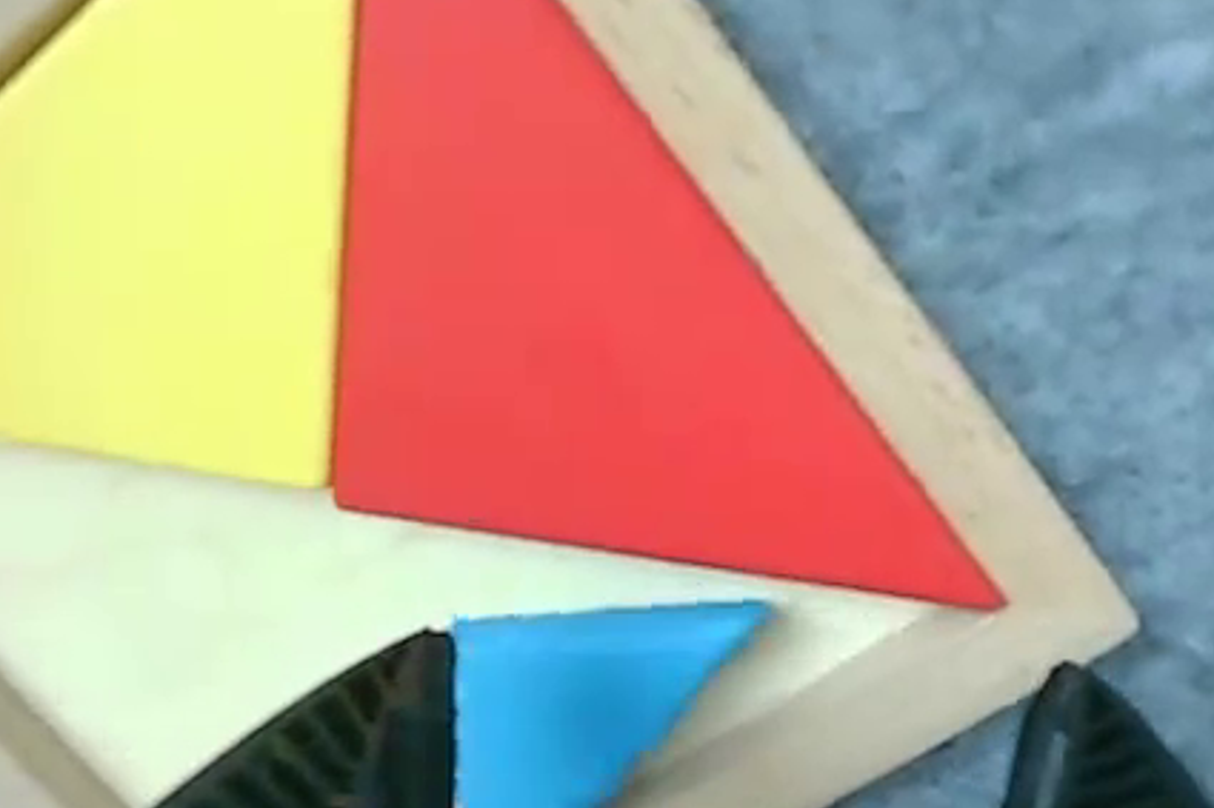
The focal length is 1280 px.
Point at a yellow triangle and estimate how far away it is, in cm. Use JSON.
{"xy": [98, 275], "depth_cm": 13.3}
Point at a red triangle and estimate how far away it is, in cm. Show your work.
Pixel: (575, 366)
Edge pixels: (335, 455), (694, 187)
Size in the image = sqrt((694 - 335)^2 + (455 - 187)^2) = 448 px
True size ≈ 4.6 cm
Depth = focal length * true size / size in the image = 1280 * 4.6 / 448 = 13.1 cm
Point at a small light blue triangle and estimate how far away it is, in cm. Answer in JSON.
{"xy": [567, 695], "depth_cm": 13.8}
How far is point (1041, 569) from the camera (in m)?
0.127
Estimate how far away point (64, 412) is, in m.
0.139
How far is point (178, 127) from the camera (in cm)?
12.5
